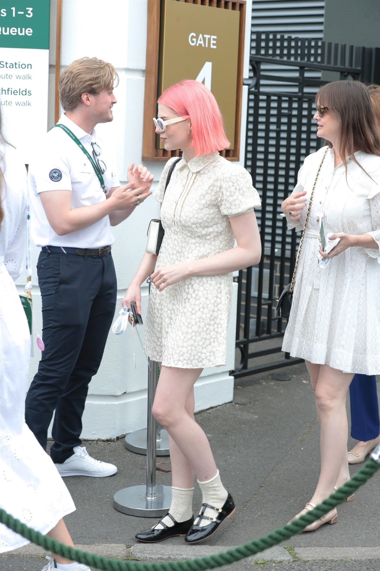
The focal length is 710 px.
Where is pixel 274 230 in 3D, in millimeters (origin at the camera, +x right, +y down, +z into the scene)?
(719, -469, 6016)

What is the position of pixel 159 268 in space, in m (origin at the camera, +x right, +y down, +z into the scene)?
(-0.13, -0.07, 3.03)

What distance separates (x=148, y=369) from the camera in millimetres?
3697

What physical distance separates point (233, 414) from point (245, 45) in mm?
2574

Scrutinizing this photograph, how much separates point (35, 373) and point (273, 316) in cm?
300

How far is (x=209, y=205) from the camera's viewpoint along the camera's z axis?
9.95 feet

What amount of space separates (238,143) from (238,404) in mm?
1889

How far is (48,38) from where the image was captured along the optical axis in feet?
13.1

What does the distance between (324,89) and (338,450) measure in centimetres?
171

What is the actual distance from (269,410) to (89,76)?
2.79 meters

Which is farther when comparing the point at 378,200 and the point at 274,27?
the point at 274,27

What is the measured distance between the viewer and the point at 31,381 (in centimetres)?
436

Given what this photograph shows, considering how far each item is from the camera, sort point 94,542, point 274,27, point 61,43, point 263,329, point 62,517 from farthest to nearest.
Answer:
point 274,27, point 263,329, point 61,43, point 94,542, point 62,517

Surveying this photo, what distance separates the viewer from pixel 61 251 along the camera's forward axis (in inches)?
136

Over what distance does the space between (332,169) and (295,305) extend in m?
0.69

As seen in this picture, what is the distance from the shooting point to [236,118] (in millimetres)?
4770

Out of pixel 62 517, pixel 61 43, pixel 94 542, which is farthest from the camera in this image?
pixel 61 43

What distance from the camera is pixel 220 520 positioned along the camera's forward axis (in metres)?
3.22

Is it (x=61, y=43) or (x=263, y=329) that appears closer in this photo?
(x=61, y=43)

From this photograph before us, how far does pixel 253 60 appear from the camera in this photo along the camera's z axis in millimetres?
5328

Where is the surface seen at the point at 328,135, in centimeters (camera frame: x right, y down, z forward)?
(66, -71, 336)

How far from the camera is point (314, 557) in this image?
3127mm

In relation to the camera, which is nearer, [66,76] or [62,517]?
[62,517]
